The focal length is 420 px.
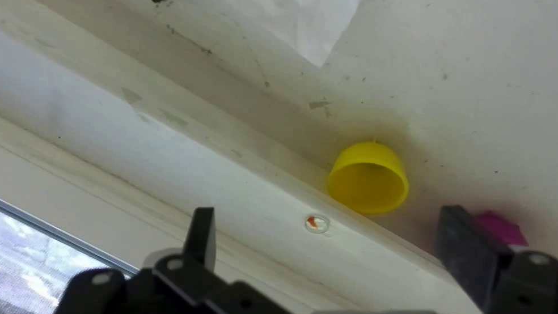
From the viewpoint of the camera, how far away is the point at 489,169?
32.3cm

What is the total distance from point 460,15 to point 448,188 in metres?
0.15

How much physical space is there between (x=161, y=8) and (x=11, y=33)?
0.315 ft

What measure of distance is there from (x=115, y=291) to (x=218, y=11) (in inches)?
8.82

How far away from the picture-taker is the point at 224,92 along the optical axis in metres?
0.33

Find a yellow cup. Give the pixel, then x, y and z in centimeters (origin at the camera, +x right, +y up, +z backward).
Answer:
[368, 179], at (7.2, -1.9, -34.0)

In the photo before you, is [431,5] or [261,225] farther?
[261,225]

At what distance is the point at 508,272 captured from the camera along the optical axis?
11.1 centimetres

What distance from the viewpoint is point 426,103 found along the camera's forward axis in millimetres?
296

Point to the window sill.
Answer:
[248, 208]

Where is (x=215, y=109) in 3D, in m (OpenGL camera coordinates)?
(-0.052, 0.038, -0.335)

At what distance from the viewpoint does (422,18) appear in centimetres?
25.7

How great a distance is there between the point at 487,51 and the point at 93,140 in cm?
26.6

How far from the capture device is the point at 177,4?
11.16 inches

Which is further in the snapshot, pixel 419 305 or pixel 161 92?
pixel 419 305

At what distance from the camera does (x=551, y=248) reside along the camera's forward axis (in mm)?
366

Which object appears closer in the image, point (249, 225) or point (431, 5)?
point (431, 5)

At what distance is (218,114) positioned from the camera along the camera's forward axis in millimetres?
335

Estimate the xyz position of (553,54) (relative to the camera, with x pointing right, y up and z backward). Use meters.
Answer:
(0.159, 0.060, -0.255)
